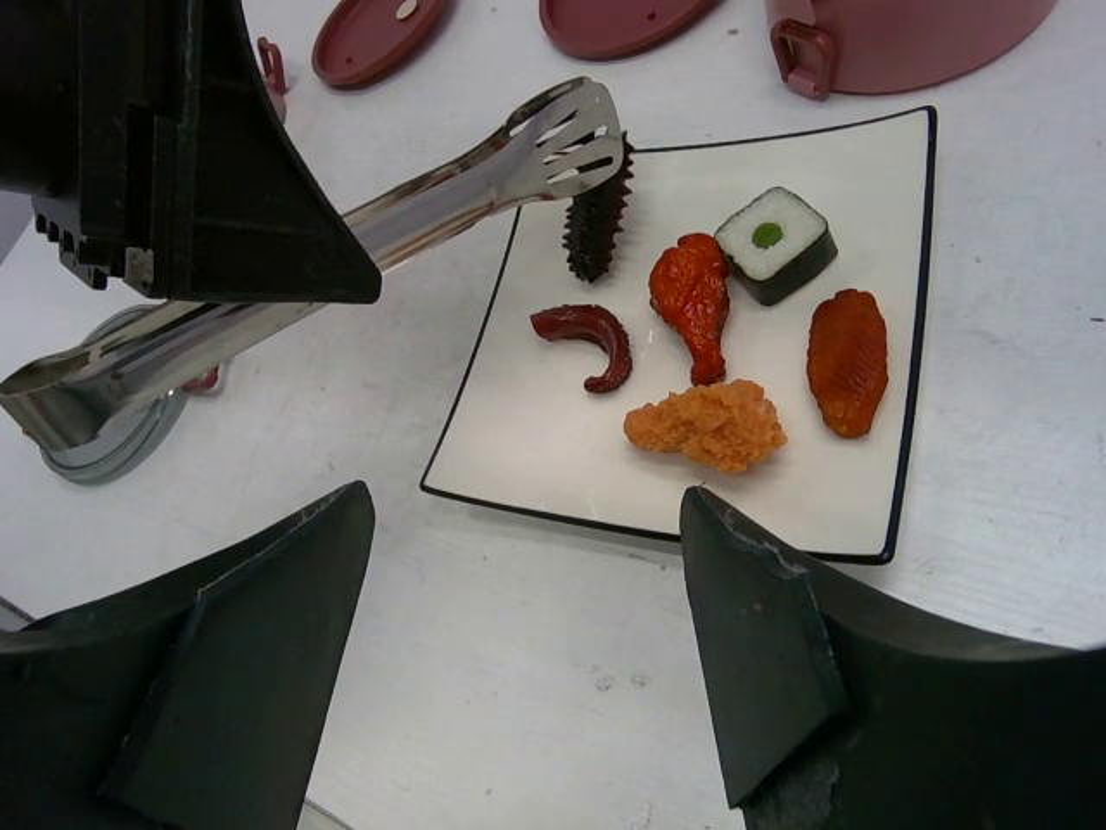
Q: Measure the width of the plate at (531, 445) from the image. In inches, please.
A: 8.7in.
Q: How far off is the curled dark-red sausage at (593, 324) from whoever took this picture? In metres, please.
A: 0.341m.
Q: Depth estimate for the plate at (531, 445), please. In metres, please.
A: 0.336m.
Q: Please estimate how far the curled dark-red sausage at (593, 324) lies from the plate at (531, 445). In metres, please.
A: 0.068m.
